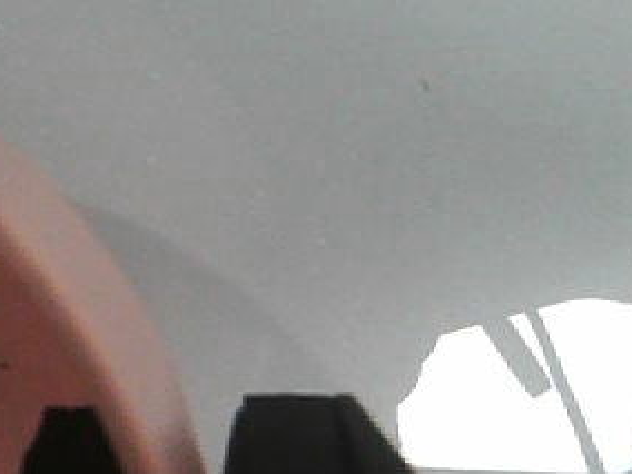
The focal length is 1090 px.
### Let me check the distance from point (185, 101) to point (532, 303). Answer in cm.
6.1

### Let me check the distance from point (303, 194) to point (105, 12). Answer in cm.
4.1

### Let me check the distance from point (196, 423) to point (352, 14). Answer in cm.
6.9

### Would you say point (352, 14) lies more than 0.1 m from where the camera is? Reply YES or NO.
YES.

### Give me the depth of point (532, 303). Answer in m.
0.173

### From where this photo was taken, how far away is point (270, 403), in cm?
11.5

